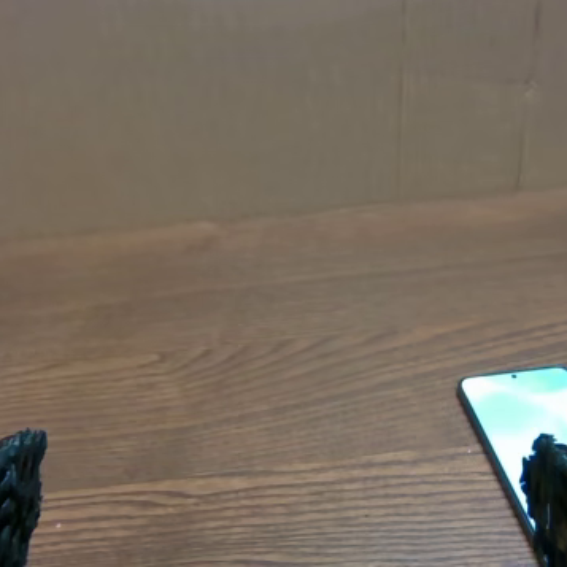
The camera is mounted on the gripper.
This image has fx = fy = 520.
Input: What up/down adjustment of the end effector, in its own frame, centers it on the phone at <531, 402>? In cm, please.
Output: down: 13.3
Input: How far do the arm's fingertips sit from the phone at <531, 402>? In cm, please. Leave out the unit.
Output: 26.9
